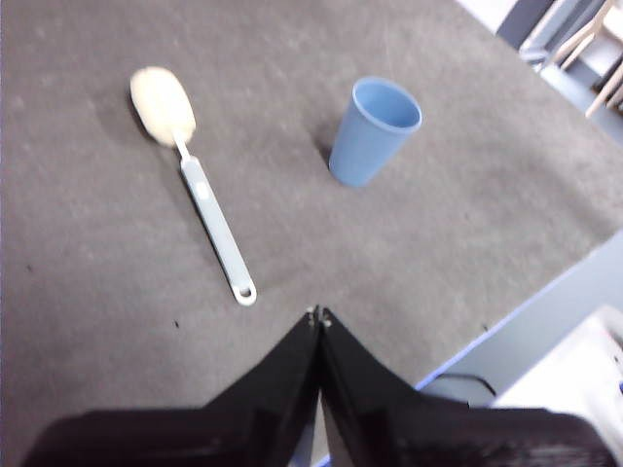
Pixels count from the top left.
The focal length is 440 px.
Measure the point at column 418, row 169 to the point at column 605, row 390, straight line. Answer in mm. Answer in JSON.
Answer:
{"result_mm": 335}
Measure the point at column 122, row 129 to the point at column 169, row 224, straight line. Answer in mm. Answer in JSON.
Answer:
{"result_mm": 127}
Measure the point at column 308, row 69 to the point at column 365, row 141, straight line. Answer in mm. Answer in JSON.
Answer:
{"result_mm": 238}
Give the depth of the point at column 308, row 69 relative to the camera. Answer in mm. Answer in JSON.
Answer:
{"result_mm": 642}
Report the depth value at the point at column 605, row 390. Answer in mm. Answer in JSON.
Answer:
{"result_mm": 491}
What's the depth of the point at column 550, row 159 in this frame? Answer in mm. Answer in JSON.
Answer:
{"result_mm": 731}
